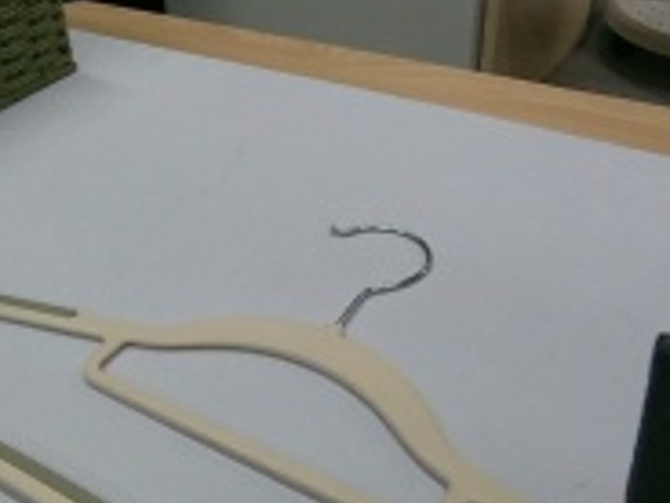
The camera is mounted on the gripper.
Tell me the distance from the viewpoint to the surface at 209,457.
Looks like 272 millimetres.
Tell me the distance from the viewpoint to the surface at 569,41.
Looks like 2012 millimetres.
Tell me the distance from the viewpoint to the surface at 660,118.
Looks like 505 millimetres.
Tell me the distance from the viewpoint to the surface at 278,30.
Looks like 1780 millimetres.
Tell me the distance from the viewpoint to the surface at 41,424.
Looks like 283 millimetres.
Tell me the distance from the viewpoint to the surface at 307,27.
Looks like 1736 millimetres.
